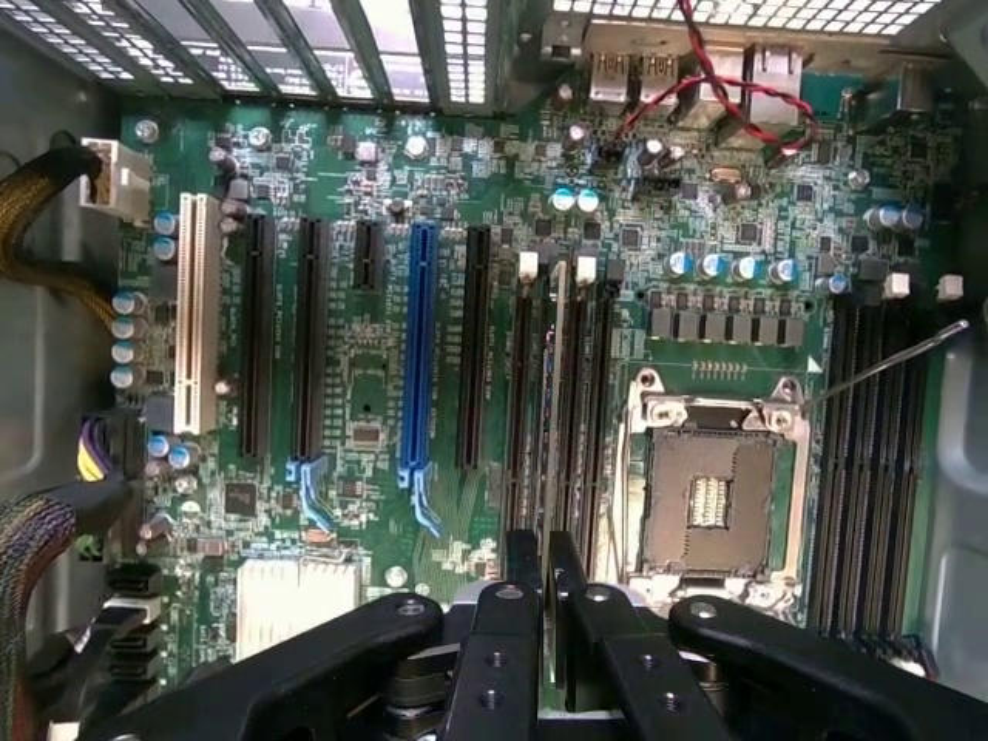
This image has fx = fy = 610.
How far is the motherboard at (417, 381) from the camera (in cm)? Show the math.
Real span ≈ 28.5 cm
Edge pixels: (120, 393), (859, 364)
Span in pixels = √((859 − 120)² + (393 − 364)²) = 740 px
Distance from the camera = focal length × real span / span in pixels = 610 × 28.5 / 740 = 23.5 cm
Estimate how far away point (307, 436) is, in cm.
22.5
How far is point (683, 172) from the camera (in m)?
0.231
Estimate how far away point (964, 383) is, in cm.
23.3
